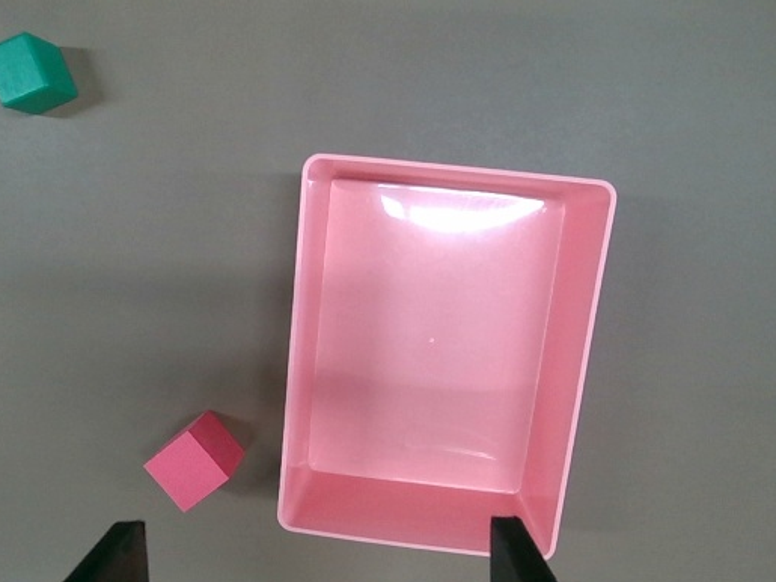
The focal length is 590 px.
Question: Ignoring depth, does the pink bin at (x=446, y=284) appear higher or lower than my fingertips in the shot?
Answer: higher

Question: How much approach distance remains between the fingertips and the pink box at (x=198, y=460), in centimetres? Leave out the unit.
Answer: 37.3

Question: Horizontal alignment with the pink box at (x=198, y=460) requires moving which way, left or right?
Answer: left

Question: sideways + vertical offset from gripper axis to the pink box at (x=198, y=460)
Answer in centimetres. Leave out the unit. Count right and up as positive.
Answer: (-13.5, -12.0)

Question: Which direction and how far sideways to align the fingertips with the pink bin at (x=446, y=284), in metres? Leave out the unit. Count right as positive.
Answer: +0.099

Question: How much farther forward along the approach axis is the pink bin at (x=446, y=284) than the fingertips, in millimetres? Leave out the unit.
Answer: 399

